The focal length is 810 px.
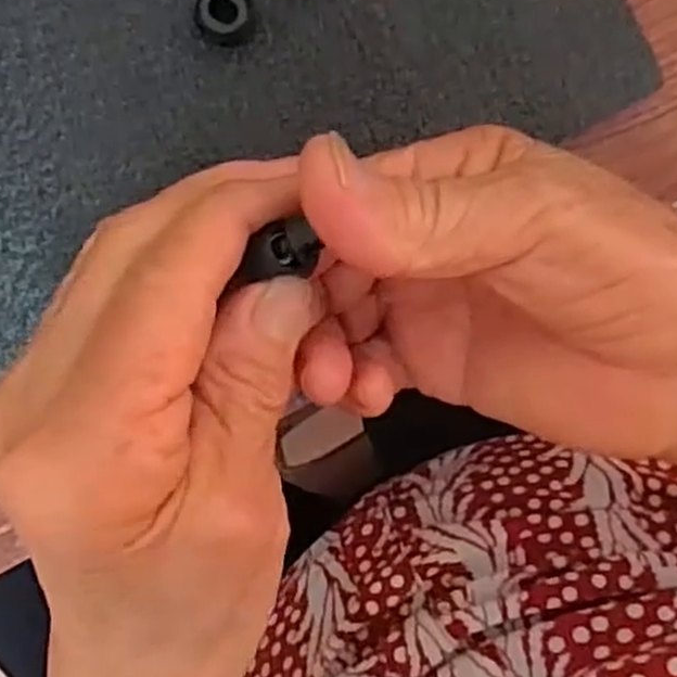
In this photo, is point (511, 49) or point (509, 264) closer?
point (509, 264)

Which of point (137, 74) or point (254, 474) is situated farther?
point (137, 74)

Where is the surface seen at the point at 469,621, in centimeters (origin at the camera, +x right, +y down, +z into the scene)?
(4.4, 9.4, 28.1)

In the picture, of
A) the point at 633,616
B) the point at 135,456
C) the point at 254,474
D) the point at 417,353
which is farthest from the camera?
the point at 633,616

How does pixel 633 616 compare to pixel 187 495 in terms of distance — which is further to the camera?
pixel 633 616

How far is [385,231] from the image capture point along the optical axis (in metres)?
0.166

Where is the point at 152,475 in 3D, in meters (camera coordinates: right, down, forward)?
(-0.034, 0.024, 0.148)

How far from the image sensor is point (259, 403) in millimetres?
176

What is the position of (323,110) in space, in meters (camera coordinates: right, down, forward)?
(-0.005, -0.072, 0.248)

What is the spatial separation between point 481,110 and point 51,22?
13.7cm

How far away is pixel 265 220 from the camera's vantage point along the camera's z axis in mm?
174

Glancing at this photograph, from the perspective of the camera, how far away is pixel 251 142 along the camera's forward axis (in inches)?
9.79

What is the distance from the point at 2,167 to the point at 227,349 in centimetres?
11.9

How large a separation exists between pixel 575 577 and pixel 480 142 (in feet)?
0.532

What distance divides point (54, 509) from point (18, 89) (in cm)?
15.4

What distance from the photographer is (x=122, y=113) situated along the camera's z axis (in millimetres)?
245

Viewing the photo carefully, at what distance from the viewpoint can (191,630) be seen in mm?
164

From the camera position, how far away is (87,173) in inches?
9.71

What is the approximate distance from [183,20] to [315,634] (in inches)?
9.14

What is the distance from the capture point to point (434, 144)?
0.201 meters

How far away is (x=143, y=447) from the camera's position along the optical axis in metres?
0.145

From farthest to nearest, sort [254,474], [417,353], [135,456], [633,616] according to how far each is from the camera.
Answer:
[633,616] > [417,353] > [254,474] > [135,456]

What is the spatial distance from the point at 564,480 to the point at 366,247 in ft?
0.648
